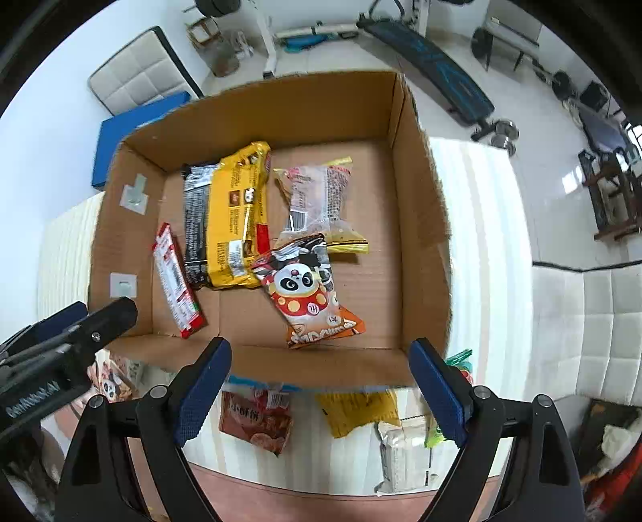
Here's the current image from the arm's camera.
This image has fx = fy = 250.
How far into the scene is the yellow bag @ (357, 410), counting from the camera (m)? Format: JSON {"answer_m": 0.213}
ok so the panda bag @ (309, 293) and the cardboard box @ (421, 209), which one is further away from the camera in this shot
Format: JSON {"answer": "panda bag"}
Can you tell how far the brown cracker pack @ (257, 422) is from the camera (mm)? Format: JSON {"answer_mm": 248}
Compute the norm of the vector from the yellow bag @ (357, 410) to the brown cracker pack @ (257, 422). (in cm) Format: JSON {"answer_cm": 12.3}
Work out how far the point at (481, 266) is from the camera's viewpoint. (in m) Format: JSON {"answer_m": 0.240}
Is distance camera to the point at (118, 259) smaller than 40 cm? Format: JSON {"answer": true}
